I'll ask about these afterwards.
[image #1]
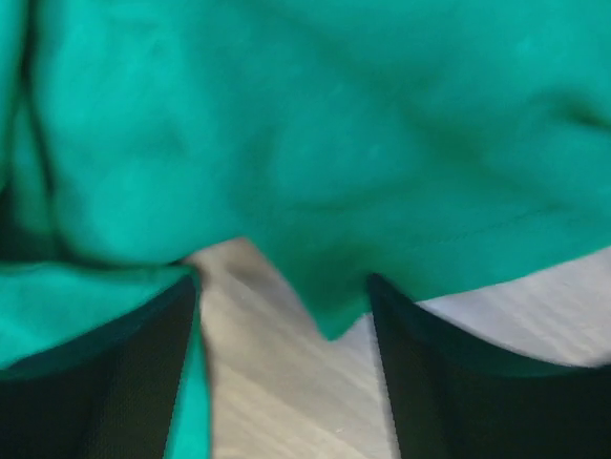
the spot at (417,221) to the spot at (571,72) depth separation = 23 mm
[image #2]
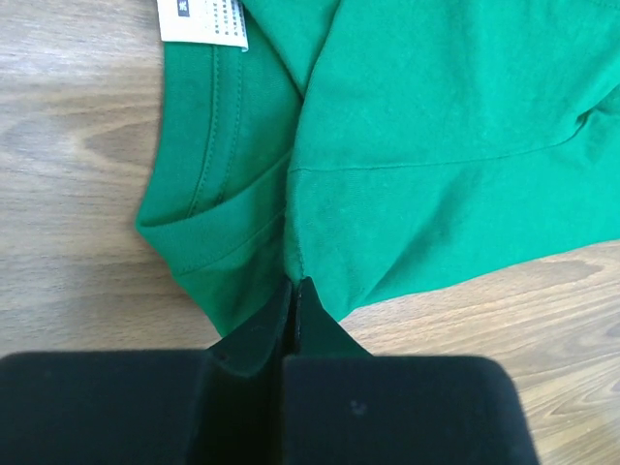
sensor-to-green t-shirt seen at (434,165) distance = 188 mm
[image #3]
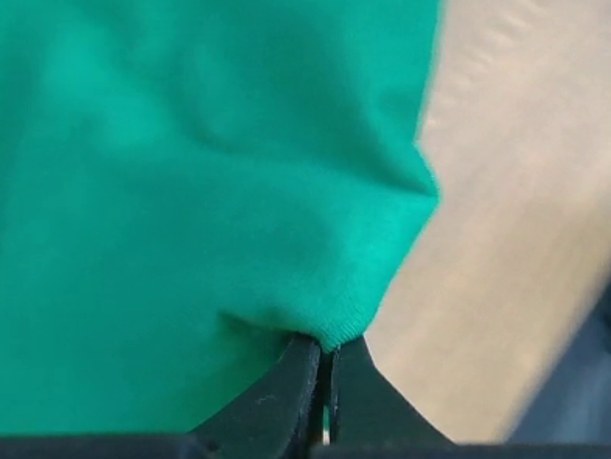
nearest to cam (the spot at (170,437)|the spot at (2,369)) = the spot at (170,437)
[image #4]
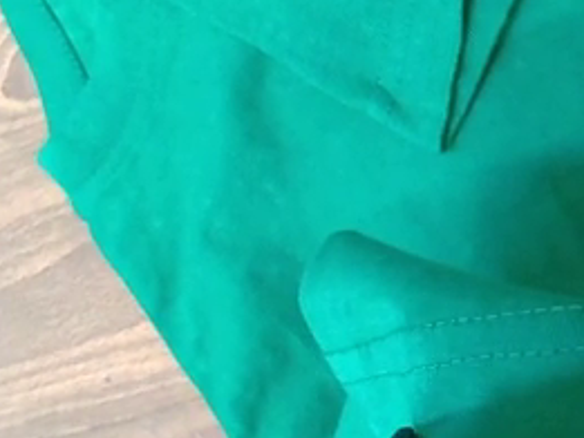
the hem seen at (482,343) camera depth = 135 mm
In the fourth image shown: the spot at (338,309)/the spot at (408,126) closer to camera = the spot at (338,309)
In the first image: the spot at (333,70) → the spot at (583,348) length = 128 mm
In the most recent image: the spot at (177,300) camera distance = 283 mm
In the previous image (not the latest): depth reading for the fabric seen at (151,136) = 225 mm
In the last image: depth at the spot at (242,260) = 267 mm
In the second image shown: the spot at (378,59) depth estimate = 162 mm
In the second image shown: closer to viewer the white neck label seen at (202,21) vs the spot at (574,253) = the white neck label seen at (202,21)
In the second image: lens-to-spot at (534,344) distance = 282 mm
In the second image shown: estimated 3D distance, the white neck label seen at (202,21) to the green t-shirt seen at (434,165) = 121 mm
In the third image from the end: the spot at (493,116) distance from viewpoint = 194 mm
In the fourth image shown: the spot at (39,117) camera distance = 320 mm
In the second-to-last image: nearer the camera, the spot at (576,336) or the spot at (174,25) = the spot at (174,25)
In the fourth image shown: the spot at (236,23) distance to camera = 241 mm
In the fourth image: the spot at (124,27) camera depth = 272 mm
